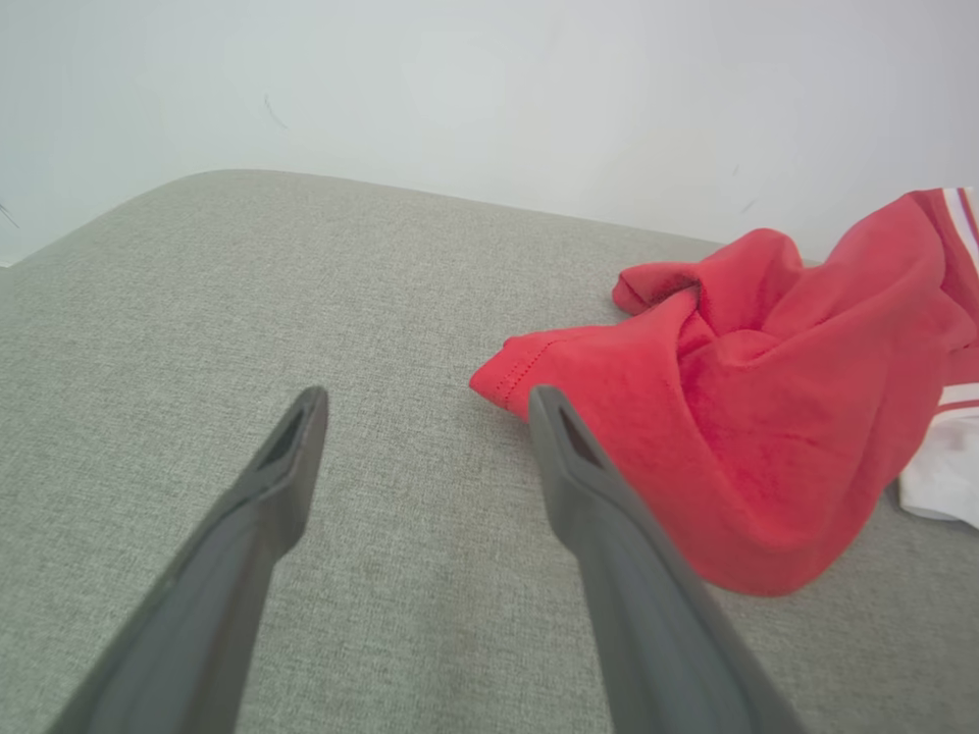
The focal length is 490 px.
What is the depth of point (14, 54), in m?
0.579
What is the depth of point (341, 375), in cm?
23.0
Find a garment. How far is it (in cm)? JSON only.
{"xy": [755, 394], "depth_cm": 17.1}
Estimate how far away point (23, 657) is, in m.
0.146
